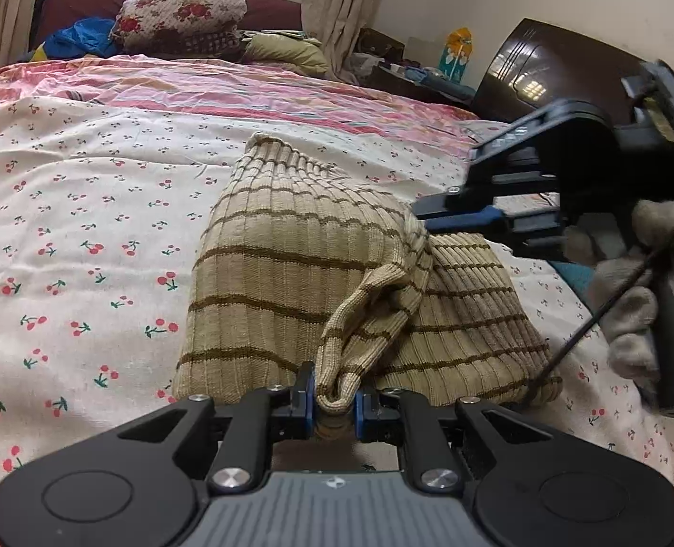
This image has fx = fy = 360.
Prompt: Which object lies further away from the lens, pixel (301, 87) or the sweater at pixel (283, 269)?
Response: pixel (301, 87)

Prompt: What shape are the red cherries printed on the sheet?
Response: round

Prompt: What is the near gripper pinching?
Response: a striped knit garment

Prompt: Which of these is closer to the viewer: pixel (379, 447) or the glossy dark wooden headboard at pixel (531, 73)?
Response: pixel (379, 447)

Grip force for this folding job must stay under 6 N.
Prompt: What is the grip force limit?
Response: The grip force must stay under 6 N.

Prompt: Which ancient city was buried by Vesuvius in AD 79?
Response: Pompeii

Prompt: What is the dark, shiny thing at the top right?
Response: a headboard

